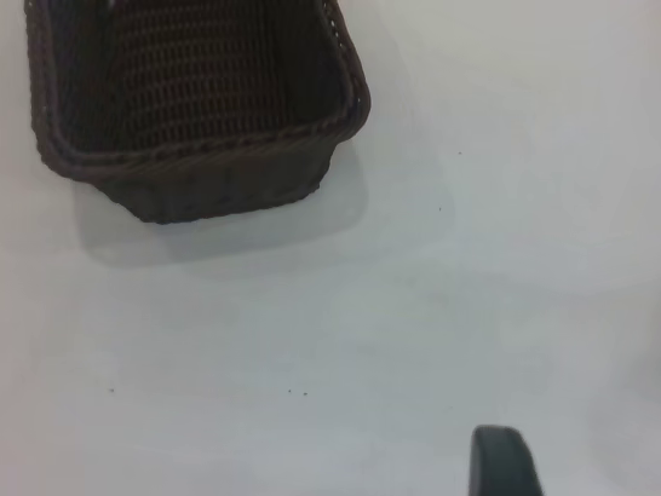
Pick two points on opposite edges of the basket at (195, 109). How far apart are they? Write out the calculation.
Real size ≈ 19.1 cm
Edge pixels: (32, 111), (368, 111)
Size in the image = 368 − 32 = 336 px
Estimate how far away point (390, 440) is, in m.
0.44
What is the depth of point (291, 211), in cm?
53.0
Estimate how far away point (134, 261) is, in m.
0.50
